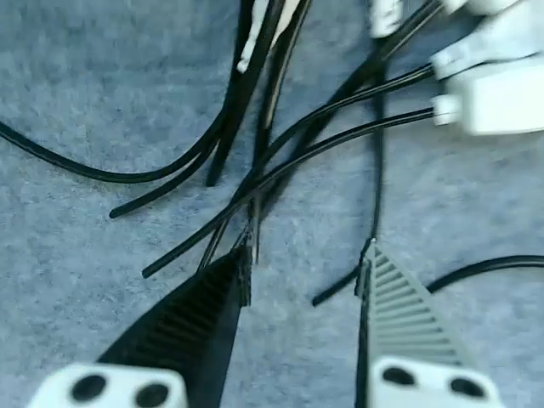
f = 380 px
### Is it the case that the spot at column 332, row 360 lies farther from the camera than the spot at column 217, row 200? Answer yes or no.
yes

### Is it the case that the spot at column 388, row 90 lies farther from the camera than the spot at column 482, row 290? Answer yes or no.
no

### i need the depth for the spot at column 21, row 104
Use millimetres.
174 mm

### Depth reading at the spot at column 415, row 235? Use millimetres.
191 mm

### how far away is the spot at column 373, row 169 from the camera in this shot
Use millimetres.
180 mm

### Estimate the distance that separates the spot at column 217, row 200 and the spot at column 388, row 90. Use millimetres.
94 mm

